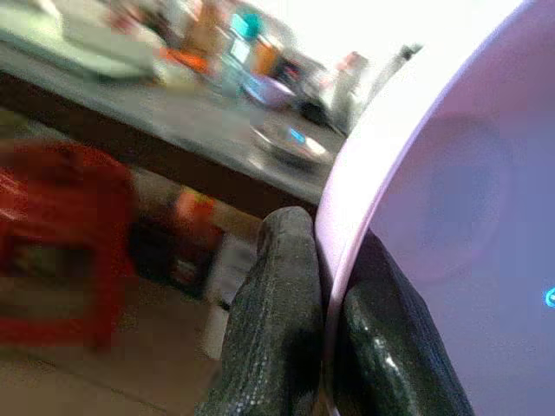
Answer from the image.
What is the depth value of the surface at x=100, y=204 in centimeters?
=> 83.1 centimeters
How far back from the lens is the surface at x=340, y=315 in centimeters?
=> 6.4 centimeters
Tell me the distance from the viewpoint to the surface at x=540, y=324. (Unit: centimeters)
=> 14.2 centimeters
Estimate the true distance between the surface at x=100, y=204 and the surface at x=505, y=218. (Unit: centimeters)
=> 86.5 centimeters
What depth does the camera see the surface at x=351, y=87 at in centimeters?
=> 110.3 centimeters
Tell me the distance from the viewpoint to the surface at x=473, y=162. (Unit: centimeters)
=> 12.2 centimeters
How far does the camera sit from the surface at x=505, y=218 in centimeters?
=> 13.4 centimeters
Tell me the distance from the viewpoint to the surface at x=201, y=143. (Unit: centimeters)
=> 54.3 centimeters
